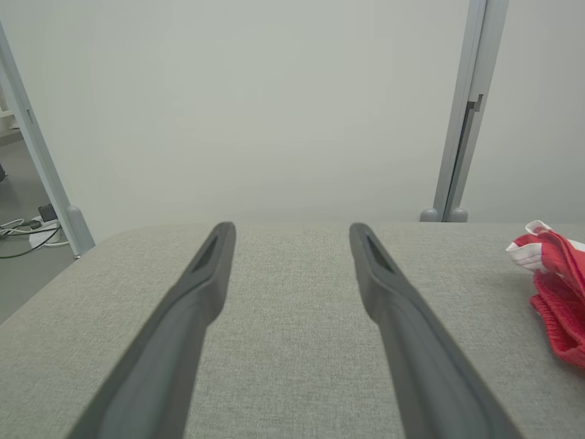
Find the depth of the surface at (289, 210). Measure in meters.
0.753m.
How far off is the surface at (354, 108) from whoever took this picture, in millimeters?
611mm.
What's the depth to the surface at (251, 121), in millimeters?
650mm.
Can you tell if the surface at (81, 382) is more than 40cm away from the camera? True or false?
False.
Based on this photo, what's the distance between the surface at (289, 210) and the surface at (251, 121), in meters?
0.235m.
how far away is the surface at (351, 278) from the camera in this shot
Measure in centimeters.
32.5cm.
